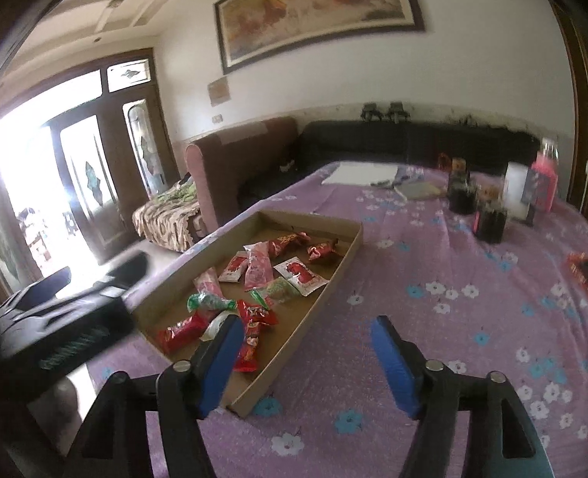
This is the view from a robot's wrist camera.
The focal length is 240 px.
- nearer item, point (368, 430) vs the sofa at pixel (241, 160): point (368, 430)
- nearer item, point (435, 214) vs the white sheet at pixel (361, 172): point (435, 214)
- nearer item, point (158, 97) vs point (165, 254): point (165, 254)
- nearer item, point (427, 296) vs point (443, 343): point (443, 343)
